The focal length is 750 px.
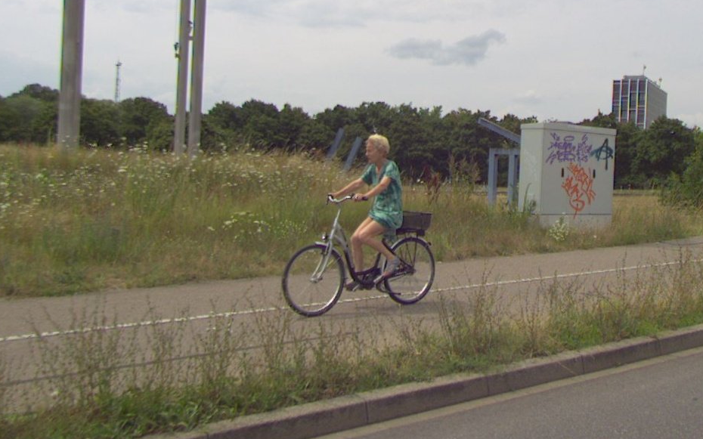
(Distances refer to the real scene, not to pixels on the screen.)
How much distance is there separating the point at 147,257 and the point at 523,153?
25.1 feet

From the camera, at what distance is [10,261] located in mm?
8208

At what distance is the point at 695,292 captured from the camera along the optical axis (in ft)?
24.5

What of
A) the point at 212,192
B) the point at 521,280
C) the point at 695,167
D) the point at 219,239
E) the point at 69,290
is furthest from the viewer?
the point at 695,167

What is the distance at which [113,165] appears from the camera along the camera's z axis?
48.7 ft

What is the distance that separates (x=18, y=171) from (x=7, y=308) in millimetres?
6807

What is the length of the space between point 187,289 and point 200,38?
37.4ft

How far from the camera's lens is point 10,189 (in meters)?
12.5

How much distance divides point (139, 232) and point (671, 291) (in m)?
7.10

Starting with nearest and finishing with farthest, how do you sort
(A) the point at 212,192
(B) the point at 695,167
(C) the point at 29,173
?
(A) the point at 212,192 → (C) the point at 29,173 → (B) the point at 695,167

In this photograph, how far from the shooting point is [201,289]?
8.01 metres

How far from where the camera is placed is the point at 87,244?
9.45 metres

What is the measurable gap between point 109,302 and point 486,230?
685cm

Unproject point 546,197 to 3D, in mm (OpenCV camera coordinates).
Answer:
(3699, -401, 13895)

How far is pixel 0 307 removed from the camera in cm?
715

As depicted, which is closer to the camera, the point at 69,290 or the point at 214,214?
the point at 69,290

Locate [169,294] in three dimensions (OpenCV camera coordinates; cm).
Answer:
(-179, 71, 782)

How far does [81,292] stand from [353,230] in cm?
290

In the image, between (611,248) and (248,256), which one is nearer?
(248,256)

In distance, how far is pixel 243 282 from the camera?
851 cm

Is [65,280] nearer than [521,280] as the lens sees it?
Yes

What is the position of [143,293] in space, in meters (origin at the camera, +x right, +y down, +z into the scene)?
(-2.05, 0.70, 7.84)

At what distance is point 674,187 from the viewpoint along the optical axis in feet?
67.4
